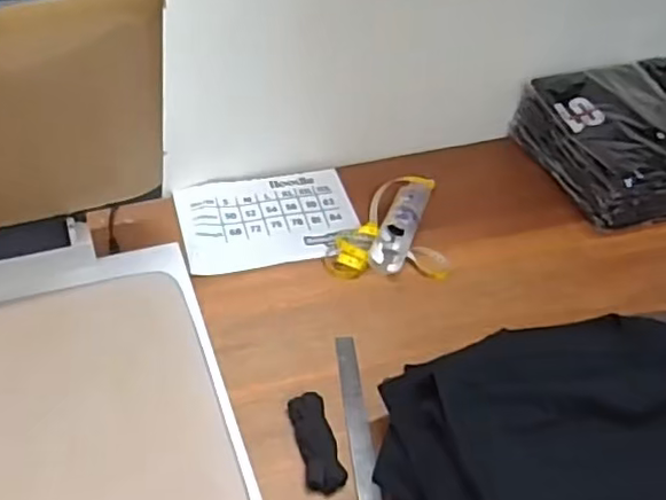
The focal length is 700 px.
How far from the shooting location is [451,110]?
1.329m

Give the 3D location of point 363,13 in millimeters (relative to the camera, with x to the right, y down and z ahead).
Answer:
(50, -386, 1146)

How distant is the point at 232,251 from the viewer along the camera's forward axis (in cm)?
112.1

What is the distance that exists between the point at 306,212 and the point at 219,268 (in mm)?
191

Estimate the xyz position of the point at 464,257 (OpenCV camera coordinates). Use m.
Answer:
(0.215, 0.012, 1.158)

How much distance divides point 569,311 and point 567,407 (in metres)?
0.333

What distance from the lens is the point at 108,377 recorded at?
79.8 centimetres

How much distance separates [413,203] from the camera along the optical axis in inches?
45.49

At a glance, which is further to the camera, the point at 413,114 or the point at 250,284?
the point at 413,114

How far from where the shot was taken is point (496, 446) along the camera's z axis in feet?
2.335

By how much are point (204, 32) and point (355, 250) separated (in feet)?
1.443

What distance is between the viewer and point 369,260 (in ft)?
3.634

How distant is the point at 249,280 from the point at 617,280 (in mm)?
591

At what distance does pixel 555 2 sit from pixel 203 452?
1.026m

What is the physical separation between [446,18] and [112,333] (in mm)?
797

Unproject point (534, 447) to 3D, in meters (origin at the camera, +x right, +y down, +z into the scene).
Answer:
(0.205, 0.201, 0.726)

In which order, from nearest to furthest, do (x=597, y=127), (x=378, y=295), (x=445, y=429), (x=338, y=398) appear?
1. (x=445, y=429)
2. (x=338, y=398)
3. (x=378, y=295)
4. (x=597, y=127)

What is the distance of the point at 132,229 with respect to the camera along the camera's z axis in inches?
44.83

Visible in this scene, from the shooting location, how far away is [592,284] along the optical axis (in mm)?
1144

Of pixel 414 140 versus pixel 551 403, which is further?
pixel 414 140

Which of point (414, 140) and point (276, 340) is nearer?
point (276, 340)

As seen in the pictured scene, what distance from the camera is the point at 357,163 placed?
4.220 ft

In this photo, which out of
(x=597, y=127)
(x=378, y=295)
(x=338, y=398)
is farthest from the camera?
(x=597, y=127)
